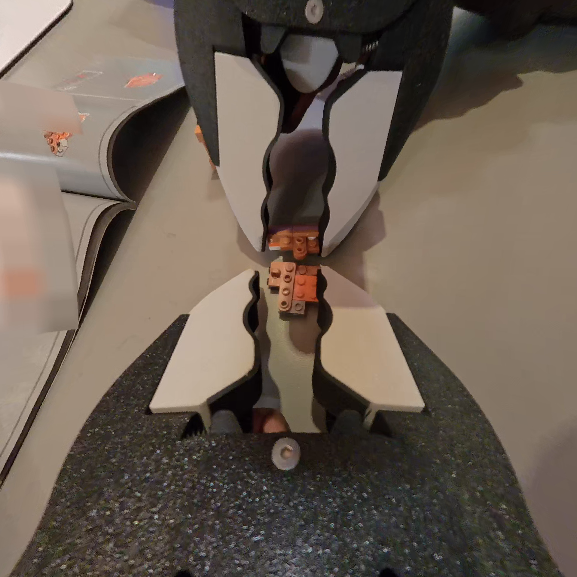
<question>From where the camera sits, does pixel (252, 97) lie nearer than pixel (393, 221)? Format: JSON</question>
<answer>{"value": true}</answer>
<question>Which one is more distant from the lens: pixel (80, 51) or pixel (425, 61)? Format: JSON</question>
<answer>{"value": "pixel (80, 51)"}</answer>
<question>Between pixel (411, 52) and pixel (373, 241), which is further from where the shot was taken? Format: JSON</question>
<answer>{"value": "pixel (373, 241)"}</answer>
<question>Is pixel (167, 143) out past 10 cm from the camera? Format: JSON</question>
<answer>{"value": true}</answer>
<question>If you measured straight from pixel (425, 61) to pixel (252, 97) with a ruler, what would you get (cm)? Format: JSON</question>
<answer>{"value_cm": 6.7}</answer>
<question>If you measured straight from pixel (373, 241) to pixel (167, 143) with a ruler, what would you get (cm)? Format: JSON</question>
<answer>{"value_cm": 19.0}</answer>
